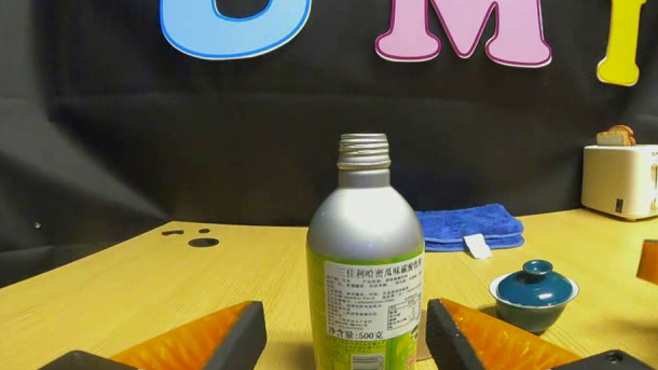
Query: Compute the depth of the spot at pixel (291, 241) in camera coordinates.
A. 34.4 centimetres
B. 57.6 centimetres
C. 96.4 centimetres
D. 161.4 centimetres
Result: B
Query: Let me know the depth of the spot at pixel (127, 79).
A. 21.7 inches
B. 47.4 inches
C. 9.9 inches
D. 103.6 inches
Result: A
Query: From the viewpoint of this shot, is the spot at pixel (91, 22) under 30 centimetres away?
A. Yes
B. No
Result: B
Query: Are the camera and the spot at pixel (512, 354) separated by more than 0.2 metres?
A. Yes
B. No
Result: B
